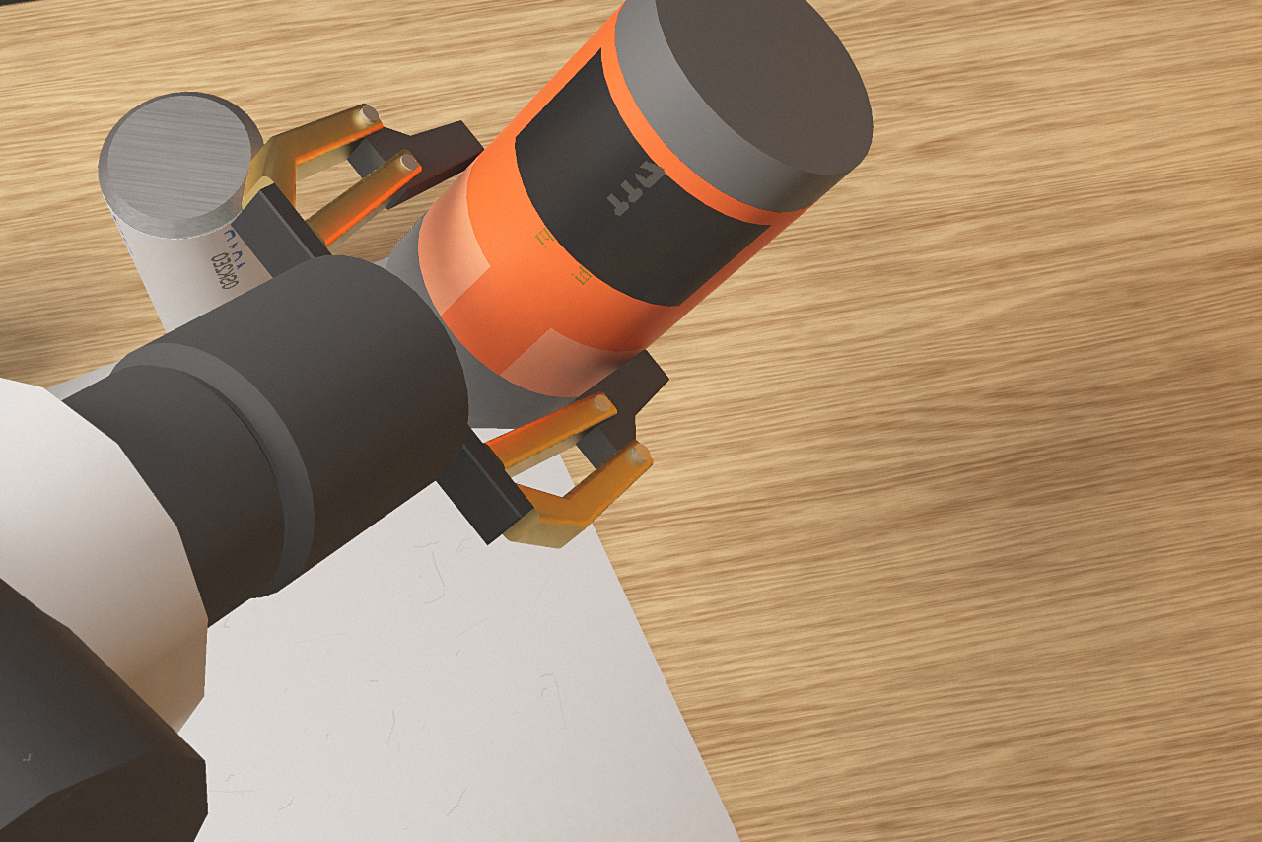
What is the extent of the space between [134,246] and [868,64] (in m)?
0.31

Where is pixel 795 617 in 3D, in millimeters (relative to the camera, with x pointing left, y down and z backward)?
(-58, 70, -733)

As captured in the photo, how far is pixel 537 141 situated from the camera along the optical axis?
482 millimetres

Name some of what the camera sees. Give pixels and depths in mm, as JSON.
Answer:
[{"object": "bottle", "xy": [632, 192], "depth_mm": 466}]

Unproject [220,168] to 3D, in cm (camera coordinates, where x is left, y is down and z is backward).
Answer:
(12.9, -7.9, -64.8)

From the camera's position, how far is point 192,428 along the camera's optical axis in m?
0.39

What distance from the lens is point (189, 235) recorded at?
0.64 metres

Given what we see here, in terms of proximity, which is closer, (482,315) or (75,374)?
(482,315)

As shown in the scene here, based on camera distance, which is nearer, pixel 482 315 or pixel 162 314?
pixel 482 315

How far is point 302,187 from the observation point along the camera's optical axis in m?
0.80

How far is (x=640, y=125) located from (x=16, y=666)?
20.4 cm

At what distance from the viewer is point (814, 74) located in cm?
48.0

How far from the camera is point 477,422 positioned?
0.53 m

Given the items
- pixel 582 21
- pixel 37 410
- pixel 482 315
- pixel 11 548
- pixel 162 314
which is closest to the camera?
pixel 11 548

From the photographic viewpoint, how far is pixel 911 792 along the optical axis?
0.71 metres

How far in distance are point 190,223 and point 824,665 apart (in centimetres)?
26.6

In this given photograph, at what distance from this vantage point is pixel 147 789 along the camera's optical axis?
0.32m

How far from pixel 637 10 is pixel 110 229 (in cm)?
38.7
